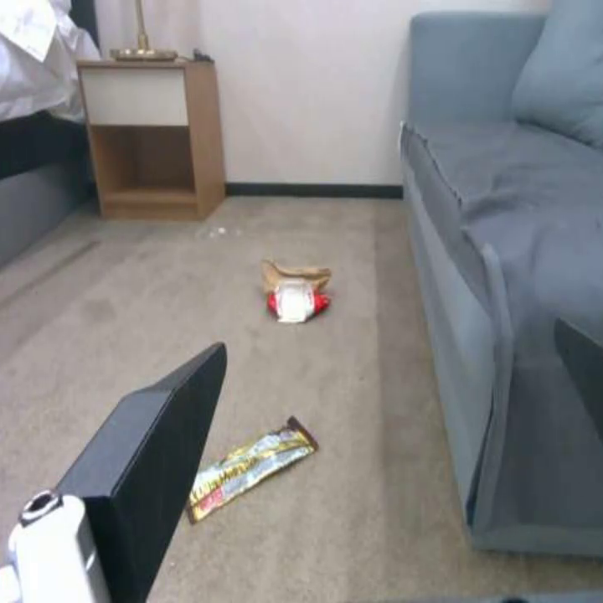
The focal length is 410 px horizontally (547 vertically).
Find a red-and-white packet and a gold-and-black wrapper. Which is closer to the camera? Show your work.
Red-and-white packet: at (296, 302), depth ≈ 102.1 cm
Gold-and-black wrapper: at (248, 466), depth ≈ 62.9 cm
Comparison: 62.9 < 102.1
Closer to the camera: gold-and-black wrapper
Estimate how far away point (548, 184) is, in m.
0.661
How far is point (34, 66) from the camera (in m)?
1.250
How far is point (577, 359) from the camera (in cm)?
11.9
